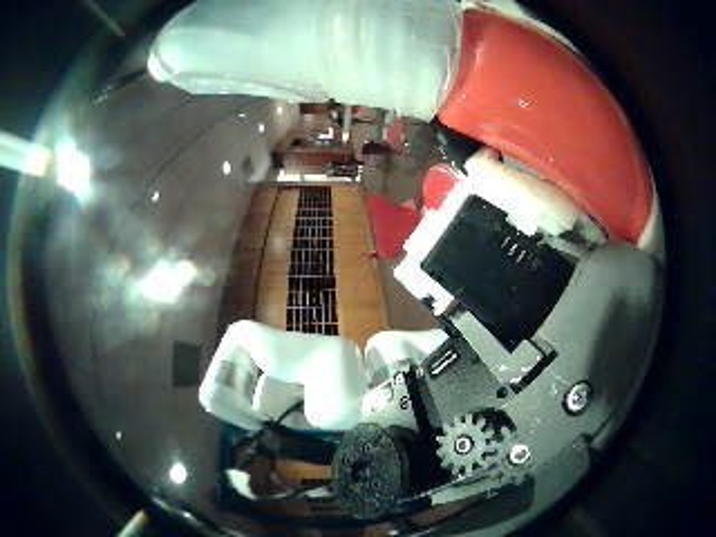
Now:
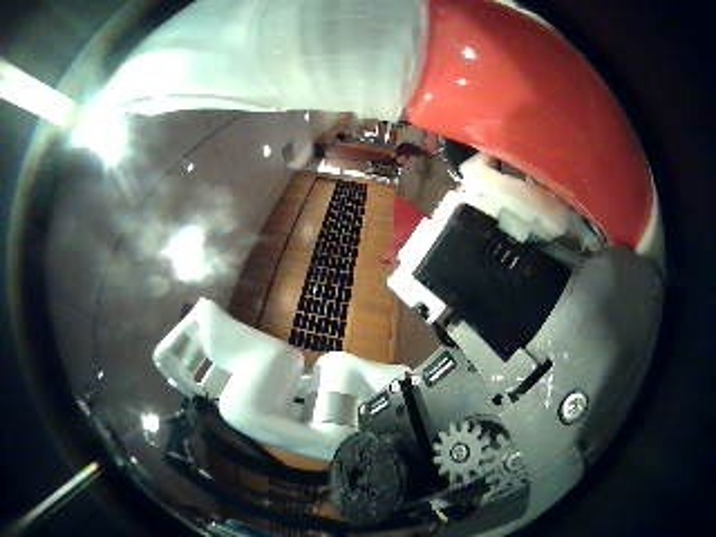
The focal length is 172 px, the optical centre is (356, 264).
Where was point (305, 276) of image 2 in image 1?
[287, 287]
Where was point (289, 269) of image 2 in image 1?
[270, 284]
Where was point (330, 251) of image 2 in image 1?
[307, 258]
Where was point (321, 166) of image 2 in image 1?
[281, 175]
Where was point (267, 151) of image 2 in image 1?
[227, 167]
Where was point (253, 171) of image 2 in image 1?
[217, 190]
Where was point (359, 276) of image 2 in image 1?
[340, 277]
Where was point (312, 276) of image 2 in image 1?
[294, 286]
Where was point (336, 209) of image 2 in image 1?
[304, 214]
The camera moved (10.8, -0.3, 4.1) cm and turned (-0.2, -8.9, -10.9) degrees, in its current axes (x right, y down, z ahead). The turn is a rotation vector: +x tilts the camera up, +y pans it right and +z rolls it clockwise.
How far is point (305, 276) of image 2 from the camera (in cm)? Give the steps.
Same point in image 1: (287, 287)
Lens distortion: small
Corrected for the turn = (287, 287) rotated by (0.2, 8.9, 10.9) degrees = (313, 275)
Parallax in x = 313 - 305 = 8 px, too small to triangulate
Depth by eye ≈ 311.7 cm
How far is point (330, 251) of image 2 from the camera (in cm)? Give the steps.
Same point in image 1: (307, 258)
Lens distortion: small
Corrected for the turn = (307, 258) rotated by (0.2, 8.9, 10.9) degrees = (337, 251)
Parallax in x = 337 - 330 = 7 px, too small to triangulate
Depth by eye ≈ 337.6 cm
